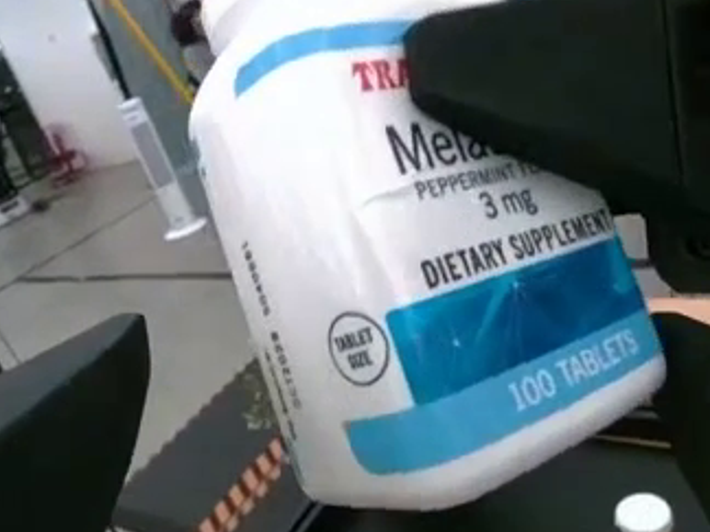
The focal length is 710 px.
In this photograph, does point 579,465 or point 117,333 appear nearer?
point 117,333

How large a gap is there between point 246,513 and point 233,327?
1.223 m

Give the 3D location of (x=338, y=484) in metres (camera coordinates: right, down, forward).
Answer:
(-0.002, 0.030, 0.099)

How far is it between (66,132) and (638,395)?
5.684 metres

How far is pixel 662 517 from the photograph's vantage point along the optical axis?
0.369 m

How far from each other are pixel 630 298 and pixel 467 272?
0.092 ft

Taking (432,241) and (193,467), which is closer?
(432,241)

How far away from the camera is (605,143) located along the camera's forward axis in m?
0.095

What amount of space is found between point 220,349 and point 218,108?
115.99 inches

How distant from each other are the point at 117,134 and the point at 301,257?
562.6 cm

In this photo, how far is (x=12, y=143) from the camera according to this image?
5003mm

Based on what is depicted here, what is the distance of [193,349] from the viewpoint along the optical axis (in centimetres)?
305.3

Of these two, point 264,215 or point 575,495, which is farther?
point 575,495

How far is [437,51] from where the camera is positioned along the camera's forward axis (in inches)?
3.57

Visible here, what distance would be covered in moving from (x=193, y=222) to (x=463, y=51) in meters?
4.662

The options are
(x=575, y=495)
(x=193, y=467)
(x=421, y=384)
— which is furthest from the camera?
(x=193, y=467)

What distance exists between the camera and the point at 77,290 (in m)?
4.297

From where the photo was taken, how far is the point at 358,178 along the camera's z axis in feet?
0.298

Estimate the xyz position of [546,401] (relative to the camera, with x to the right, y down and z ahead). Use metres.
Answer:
(0.025, 0.018, 0.095)

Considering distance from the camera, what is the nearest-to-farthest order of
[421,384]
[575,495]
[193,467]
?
[421,384], [575,495], [193,467]

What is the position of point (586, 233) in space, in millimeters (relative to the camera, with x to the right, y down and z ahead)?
(32, -5, 101)

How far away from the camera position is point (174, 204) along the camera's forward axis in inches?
179.64

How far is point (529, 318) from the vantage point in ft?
0.315
